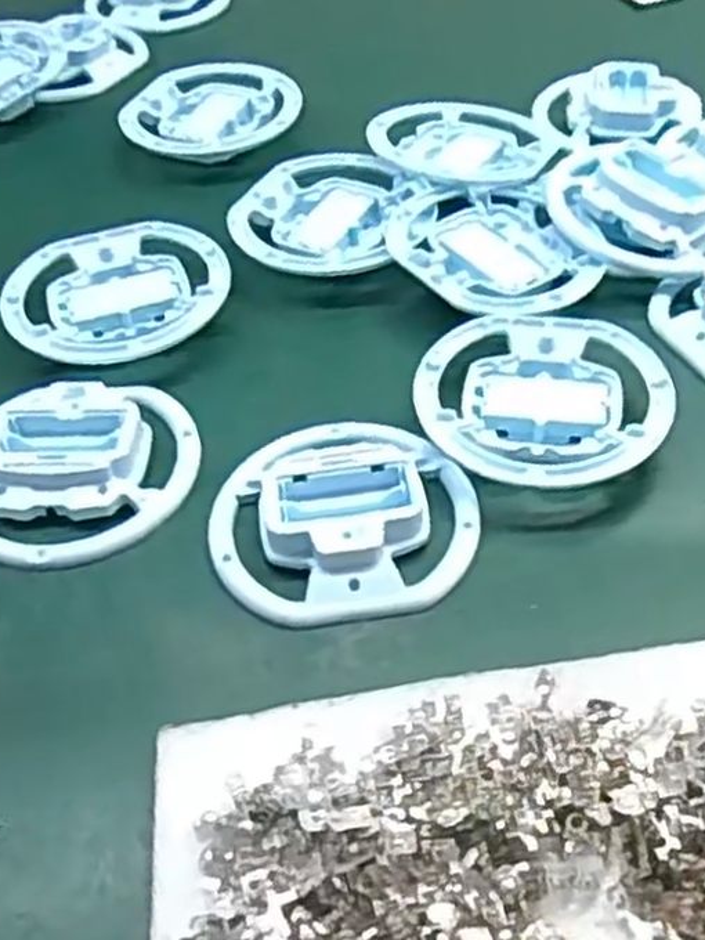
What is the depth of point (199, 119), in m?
0.606
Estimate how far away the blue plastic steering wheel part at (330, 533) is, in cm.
40.3
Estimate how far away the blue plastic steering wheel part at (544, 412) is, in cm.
43.6
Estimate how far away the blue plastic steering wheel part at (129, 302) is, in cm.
49.6
